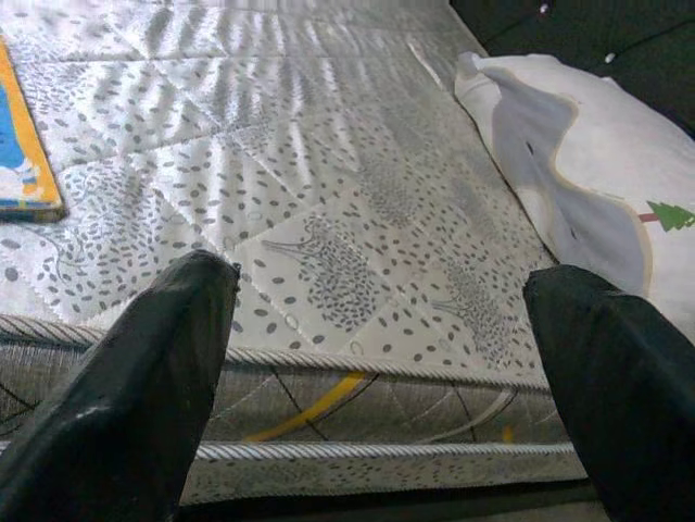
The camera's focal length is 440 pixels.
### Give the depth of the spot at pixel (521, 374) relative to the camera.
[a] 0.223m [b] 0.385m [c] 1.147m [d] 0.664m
[b] 0.385m

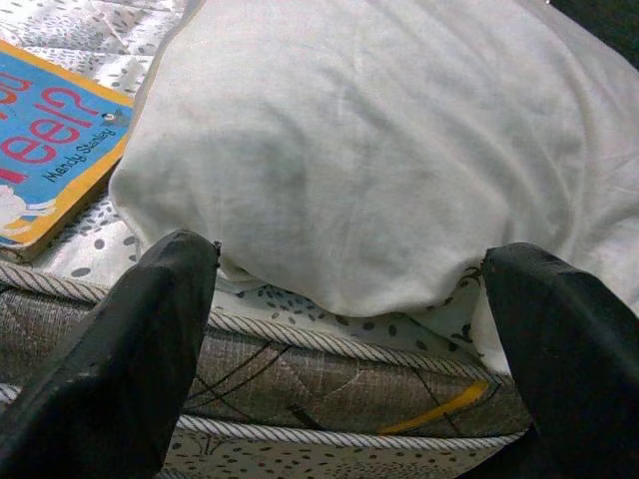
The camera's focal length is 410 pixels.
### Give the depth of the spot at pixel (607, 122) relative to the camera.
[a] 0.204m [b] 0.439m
[a] 0.204m

